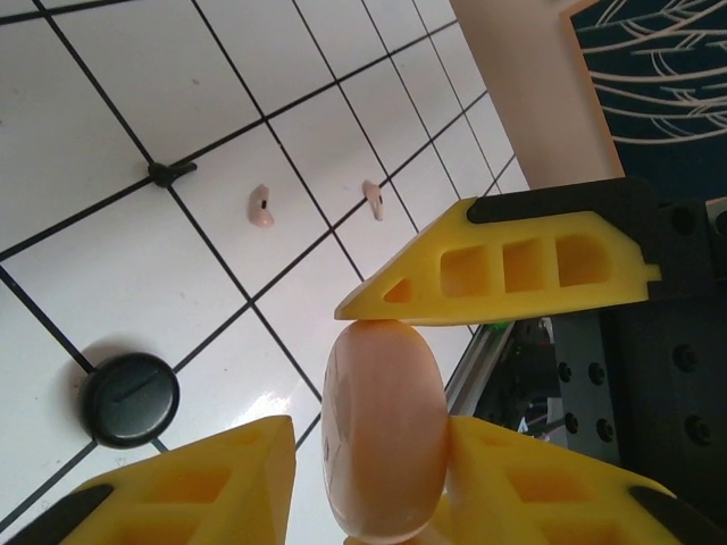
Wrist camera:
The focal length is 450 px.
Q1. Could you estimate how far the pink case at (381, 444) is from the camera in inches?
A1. 3.2 inches

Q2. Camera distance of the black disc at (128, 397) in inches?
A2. 9.0 inches

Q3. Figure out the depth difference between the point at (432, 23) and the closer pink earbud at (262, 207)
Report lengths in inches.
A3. 9.0 inches

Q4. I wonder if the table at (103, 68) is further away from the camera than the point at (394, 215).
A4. Nope

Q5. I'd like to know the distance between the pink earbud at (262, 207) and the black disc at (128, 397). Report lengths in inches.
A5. 5.9 inches

